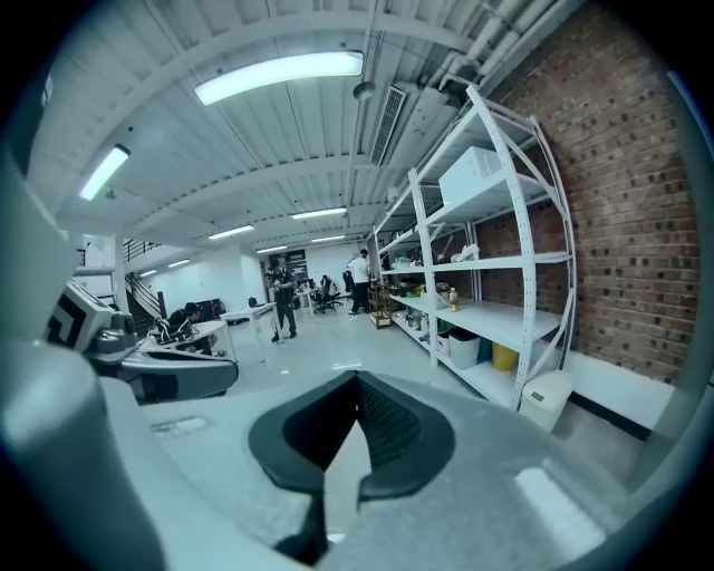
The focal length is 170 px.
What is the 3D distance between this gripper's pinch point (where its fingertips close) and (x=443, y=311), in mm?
1524

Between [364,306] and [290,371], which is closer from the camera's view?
[290,371]

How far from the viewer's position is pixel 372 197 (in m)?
3.874

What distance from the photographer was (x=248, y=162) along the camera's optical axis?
1.820 m

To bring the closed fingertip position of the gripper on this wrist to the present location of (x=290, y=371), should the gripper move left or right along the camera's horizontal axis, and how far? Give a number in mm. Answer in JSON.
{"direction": "left", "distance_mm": 821}

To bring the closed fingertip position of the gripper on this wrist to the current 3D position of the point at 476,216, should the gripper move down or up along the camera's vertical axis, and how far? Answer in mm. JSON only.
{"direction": "up", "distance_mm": 715}

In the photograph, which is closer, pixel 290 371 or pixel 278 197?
pixel 290 371

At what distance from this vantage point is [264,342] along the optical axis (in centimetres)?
286.9

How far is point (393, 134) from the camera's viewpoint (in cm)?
154.8

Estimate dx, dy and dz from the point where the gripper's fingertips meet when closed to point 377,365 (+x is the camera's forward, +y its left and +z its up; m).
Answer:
(1.690, -0.208, -0.814)

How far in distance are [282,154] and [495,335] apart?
3.059m

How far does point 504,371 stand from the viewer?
3.128 ft

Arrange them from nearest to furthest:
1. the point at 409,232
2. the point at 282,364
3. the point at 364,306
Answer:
the point at 409,232
the point at 282,364
the point at 364,306

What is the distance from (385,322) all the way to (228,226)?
4.748 metres

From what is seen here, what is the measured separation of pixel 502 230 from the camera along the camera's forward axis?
47.42 inches

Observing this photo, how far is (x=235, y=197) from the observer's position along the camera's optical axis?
2.624 meters

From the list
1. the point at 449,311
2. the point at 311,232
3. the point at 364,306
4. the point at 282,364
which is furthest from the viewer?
the point at 311,232

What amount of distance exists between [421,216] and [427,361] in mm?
1502

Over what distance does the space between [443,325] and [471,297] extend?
46.3 centimetres

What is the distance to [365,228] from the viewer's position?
551.2 centimetres

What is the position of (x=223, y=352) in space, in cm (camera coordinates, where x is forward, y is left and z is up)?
(230.5, 232.3, -110.1)

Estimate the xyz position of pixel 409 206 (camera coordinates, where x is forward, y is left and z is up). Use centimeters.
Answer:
(206.5, -67.0, 109.2)

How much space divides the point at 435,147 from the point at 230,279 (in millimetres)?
6588

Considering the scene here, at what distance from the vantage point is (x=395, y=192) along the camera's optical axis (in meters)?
2.190

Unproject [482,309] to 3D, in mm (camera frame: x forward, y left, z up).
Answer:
(1274, -1072, -183)

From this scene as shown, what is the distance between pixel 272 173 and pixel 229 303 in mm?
4993
